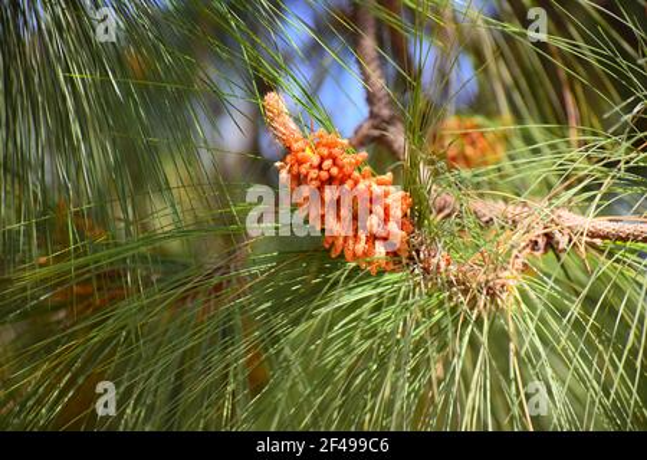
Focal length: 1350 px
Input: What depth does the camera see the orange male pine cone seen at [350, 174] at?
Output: 24.1 inches
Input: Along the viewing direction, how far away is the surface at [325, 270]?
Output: 26.0 inches
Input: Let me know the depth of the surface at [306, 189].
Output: 23.8 inches
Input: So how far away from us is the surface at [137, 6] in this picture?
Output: 26.2 inches
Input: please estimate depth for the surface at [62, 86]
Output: 25.7 inches
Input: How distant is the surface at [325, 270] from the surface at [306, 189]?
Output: 2.7 inches
